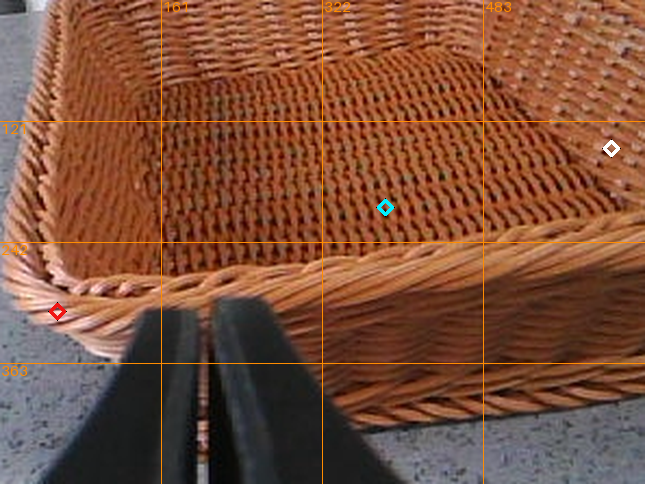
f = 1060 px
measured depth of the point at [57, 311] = 24.5 centimetres
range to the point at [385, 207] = 40.2 centimetres
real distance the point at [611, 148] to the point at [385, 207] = 8.7 centimetres
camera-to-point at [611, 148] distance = 40.9 centimetres
